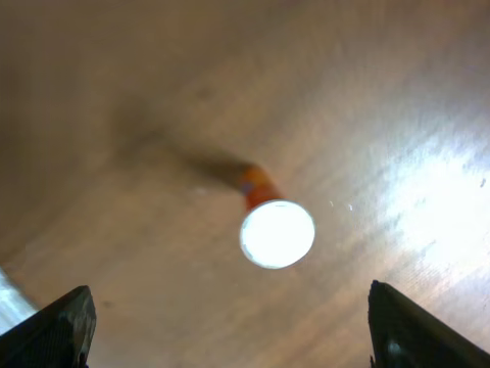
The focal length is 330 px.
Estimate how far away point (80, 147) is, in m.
0.30
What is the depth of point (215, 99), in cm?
28.8
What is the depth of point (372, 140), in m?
0.29
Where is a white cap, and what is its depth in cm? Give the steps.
Position in the image: (277, 233)
Opposite edges: (253, 210), (301, 258)
Apparent size = sqrt((301 - 253)^2 + (258 - 210)^2) = 68 px
Real size ≈ 3.4 cm
Depth = focal length * real size / apparent size = 330 * 3.4 / 68 = 16.5 cm
